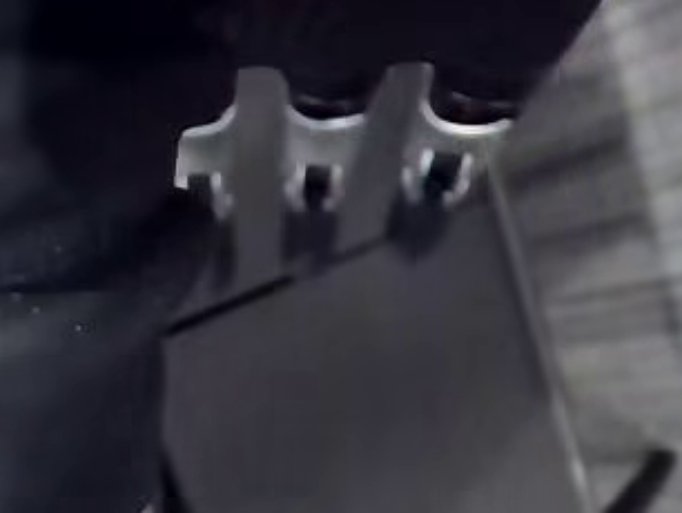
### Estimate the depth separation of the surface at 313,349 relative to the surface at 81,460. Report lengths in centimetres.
Around 32.8 centimetres

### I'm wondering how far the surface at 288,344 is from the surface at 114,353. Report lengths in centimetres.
Around 32.0 centimetres

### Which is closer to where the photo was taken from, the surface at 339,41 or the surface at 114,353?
The surface at 114,353

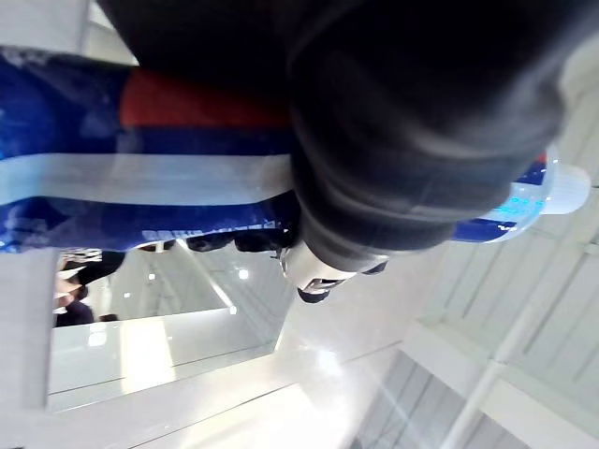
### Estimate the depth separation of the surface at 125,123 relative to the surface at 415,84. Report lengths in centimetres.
Around 2.9 centimetres

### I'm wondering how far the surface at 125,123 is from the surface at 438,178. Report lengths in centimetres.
Around 8.7 centimetres

